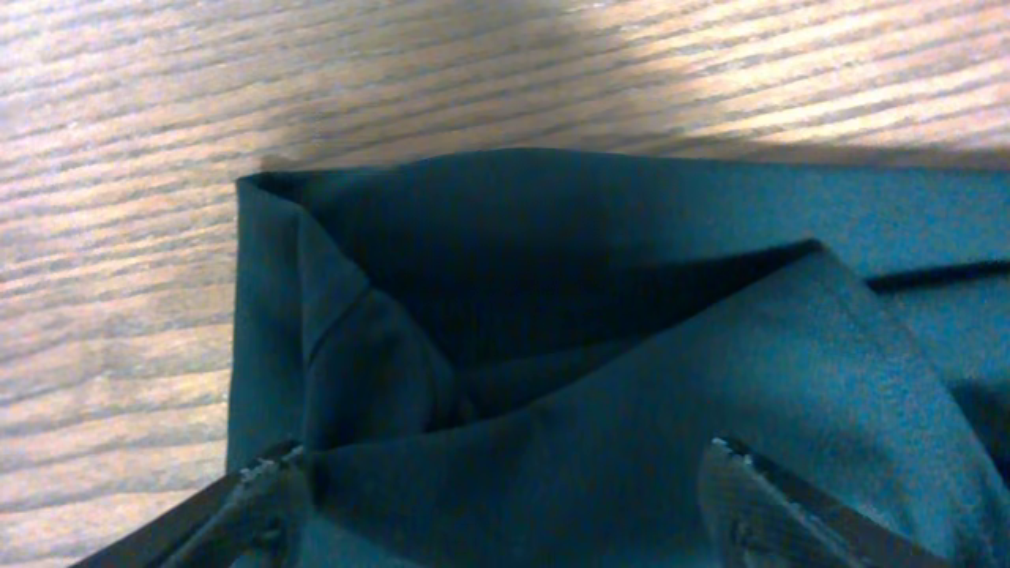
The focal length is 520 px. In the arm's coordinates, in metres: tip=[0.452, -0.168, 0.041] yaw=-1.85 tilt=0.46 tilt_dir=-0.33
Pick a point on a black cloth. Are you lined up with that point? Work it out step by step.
Black cloth: pixel (531, 314)
Where the gripper would land: (503, 445)
Error right in the image ≈ 0.008 m
Error up in the image ≈ 0.025 m
Image right, in the arm's axes = (cos(yaw), sin(yaw)) = (cos(-1.85), sin(-1.85)) = (-0.276, -0.961)
Image up, in the arm's axes = (-sin(yaw), cos(yaw)) = (0.961, -0.276)
Move = error right * image right + error up * image up = 0.008 * (-0.276, -0.961) + 0.025 * (0.961, -0.276) = (0.022, -0.015) m
New position = tip + move = (0.452, -0.168) + (0.022, -0.015) = (0.474, -0.183) m
Length of the move = sqrt(0.022^2 + (-0.015)^2) = 0.027 m
Lined up (within 0.02 m)? 0.027 >= 0.02, so no
